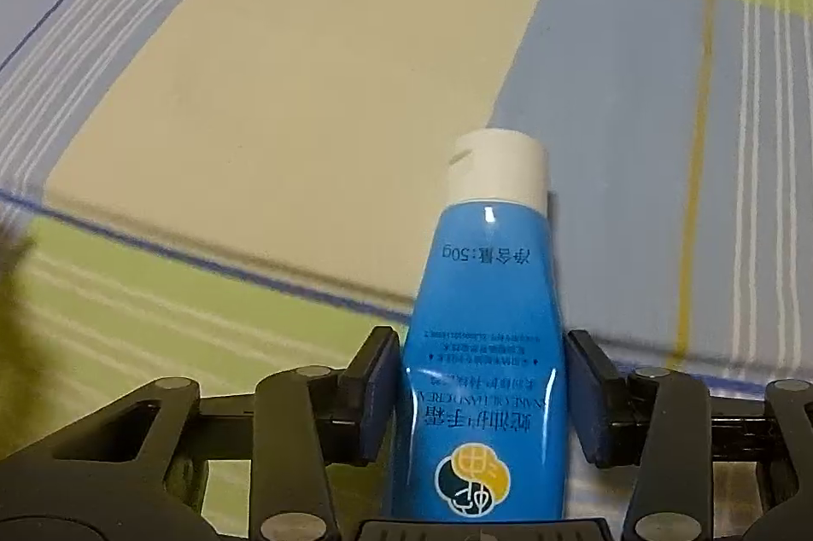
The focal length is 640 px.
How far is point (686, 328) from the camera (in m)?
0.170
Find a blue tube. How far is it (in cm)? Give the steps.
Pixel: (483, 374)
Endpoints: (410, 324), (560, 328)
Span in pixels = sqrt((560 - 410)**2 + (328 - 324)**2) = 150 px
Real span ~ 3.2 cm
Distance = focal length * real span / span in pixels = 640 * 3.2 / 150 = 13.7 cm
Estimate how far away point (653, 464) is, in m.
0.071
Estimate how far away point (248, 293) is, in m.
0.174
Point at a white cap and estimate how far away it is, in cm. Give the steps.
Pixel: (498, 165)
Endpoints: (449, 164), (548, 175)
Span in pixels = sqrt((548 - 449)**2 + (175 - 164)**2) = 100 px
Real span ~ 2.6 cm
Distance = focal length * real span / span in pixels = 640 * 2.6 / 100 = 16.6 cm
